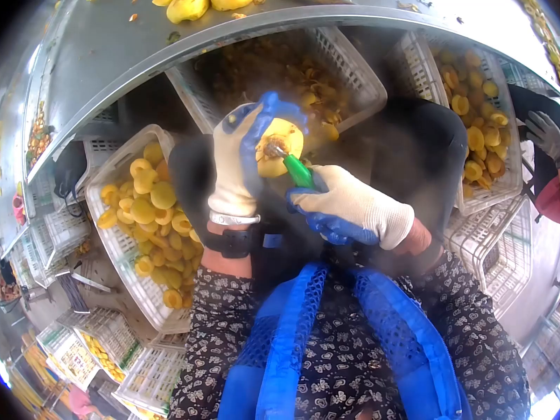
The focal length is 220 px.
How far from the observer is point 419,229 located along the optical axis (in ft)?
0.622

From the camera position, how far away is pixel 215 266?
0.824 ft

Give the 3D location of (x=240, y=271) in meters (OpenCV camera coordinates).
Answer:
(-0.051, 0.079, 0.268)

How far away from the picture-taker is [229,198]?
235 mm

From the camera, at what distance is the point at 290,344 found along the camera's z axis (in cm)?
14.4

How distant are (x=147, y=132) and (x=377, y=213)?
47.9cm

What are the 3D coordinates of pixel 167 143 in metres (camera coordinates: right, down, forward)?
(-0.247, -0.147, 0.408)

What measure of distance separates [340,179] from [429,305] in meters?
0.202

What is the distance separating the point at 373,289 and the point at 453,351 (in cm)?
12.8

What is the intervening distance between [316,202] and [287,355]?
14.3 centimetres

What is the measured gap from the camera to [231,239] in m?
0.248

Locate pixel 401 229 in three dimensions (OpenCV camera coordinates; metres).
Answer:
(0.119, 0.019, 0.187)

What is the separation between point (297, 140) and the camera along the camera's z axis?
245 mm

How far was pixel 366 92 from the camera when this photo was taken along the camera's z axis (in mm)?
403

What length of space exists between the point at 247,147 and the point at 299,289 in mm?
154

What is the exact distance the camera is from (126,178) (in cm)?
56.1

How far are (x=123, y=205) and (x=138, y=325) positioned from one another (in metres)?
0.888

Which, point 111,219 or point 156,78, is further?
point 156,78

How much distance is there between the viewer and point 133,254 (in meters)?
0.565
